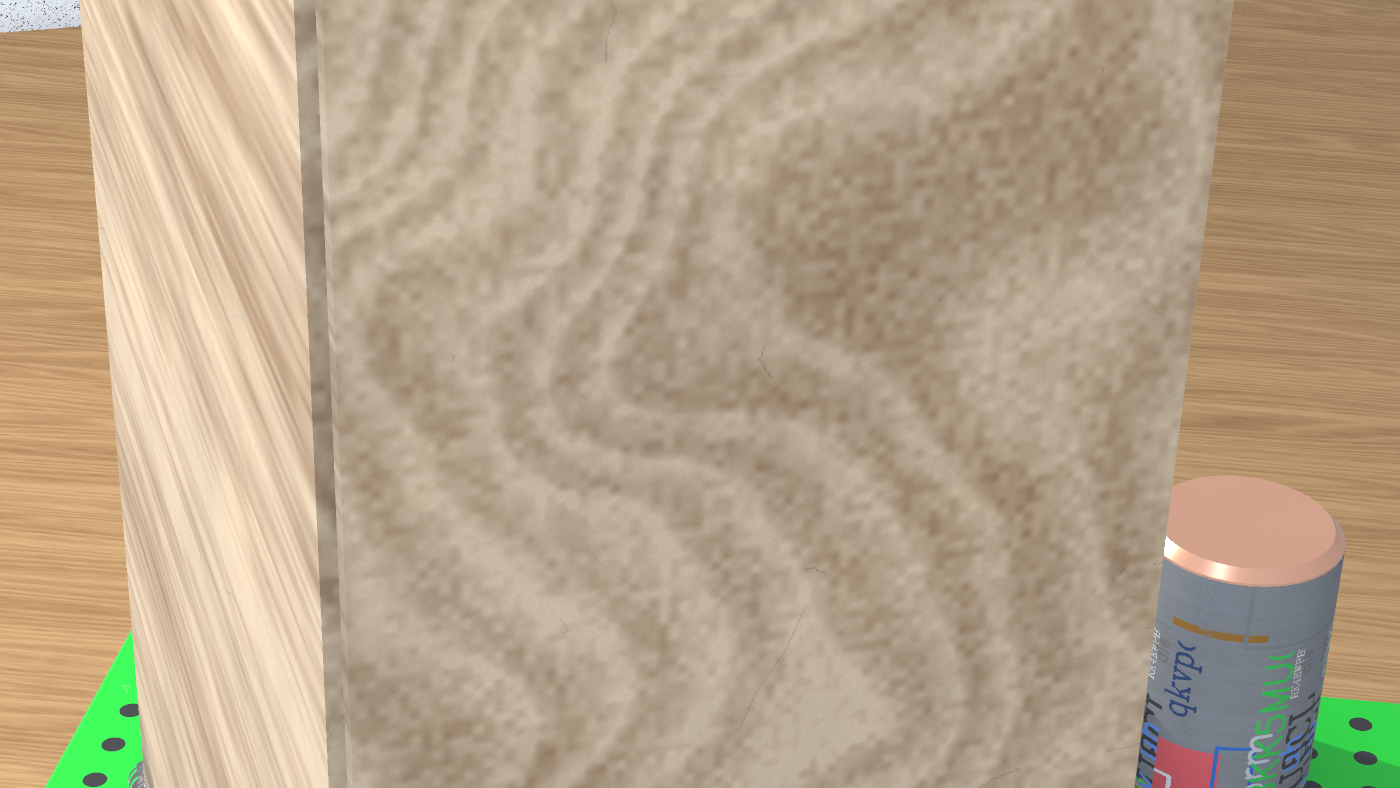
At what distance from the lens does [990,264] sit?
0.51 meters

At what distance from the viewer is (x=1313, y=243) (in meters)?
3.60

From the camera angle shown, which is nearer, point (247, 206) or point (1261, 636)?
point (247, 206)

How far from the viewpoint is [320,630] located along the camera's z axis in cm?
50.7

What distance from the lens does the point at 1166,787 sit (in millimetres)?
1044

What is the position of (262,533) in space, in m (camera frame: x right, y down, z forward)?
(-0.088, 0.028, 0.562)

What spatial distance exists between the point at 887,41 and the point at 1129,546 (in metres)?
0.13

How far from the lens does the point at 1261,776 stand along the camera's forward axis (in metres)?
1.03

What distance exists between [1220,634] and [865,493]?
0.51 meters

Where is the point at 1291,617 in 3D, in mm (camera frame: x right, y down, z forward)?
(212, 80, 1002)

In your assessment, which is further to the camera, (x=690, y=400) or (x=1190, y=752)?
(x=1190, y=752)

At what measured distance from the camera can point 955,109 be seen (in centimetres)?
49.1

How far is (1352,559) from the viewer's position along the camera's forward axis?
9.576 feet

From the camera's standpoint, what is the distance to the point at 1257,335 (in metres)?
3.36

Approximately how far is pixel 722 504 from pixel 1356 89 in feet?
12.14

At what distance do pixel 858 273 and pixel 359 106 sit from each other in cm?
9.9

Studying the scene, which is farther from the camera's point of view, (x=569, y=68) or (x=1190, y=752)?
(x=1190, y=752)

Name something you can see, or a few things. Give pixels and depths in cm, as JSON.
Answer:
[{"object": "can", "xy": [1239, 636], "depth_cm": 100.3}]
